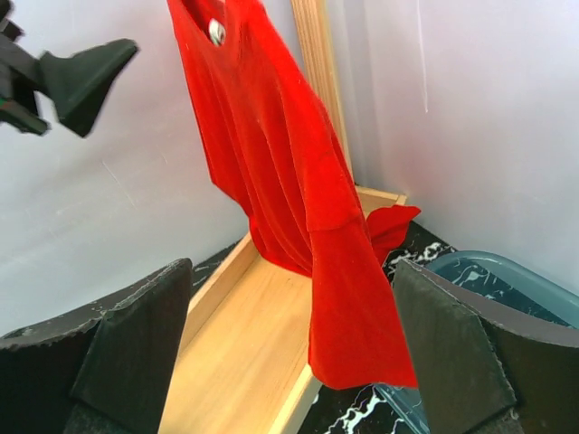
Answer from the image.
For alignment with the t-shirt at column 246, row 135, what lateral step should the arm take?
A) right by 4 centimetres B) left by 4 centimetres
Answer:
B
Project the fingertip-to-t-shirt vector onto the approach axis: how long is it?
A) 41 centimetres B) 21 centimetres C) 10 centimetres
Answer:
B
